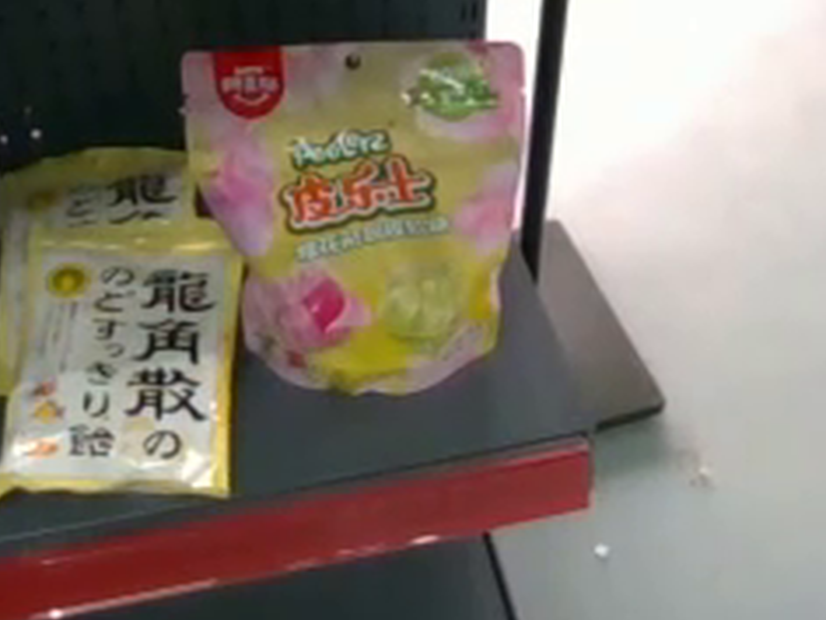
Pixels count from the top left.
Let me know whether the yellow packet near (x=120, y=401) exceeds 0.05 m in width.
Yes

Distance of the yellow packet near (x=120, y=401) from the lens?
0.639 m

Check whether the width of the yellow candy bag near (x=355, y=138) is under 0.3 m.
Yes

